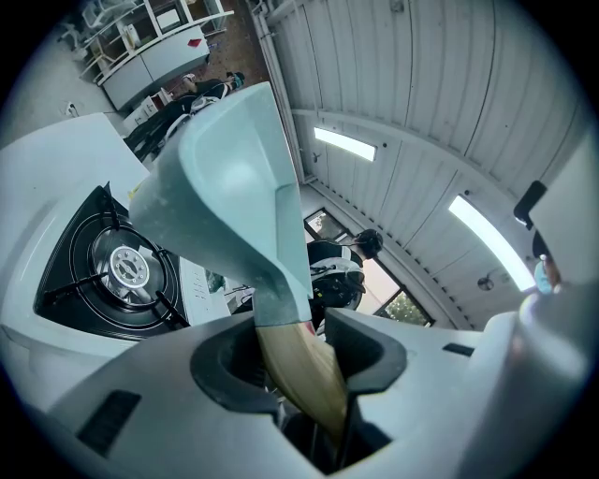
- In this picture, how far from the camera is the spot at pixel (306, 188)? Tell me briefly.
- Depth: 3.88 m.
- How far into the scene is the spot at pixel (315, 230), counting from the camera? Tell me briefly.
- 3.39 m from the camera.
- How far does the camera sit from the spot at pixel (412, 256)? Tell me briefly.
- Depth: 2.24 m.
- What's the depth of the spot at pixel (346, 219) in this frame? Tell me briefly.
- Roughly 3.13 m from the viewpoint.
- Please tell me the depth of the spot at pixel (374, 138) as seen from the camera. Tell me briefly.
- It's 1.63 m away.
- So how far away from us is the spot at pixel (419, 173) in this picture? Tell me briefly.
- Around 1.37 m.
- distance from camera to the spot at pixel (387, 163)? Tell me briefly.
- Approximately 1.72 m.
